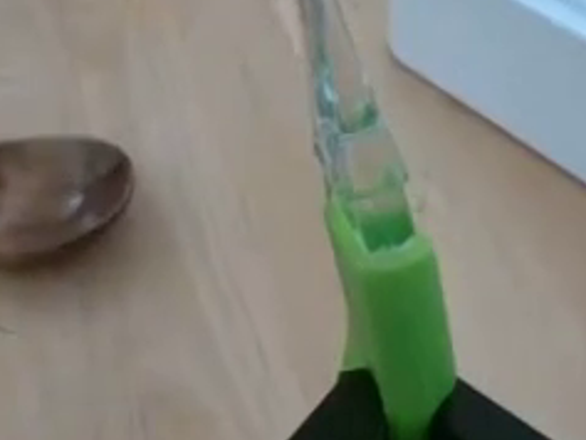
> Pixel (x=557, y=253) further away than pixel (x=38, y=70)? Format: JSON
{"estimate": false}
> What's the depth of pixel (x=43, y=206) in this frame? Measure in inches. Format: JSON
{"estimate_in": 10.1}
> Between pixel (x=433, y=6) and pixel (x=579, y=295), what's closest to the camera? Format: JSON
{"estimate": "pixel (x=579, y=295)"}
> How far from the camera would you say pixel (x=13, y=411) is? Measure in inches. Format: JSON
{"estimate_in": 8.7}
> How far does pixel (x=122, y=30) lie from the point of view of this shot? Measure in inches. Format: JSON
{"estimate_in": 14.3}
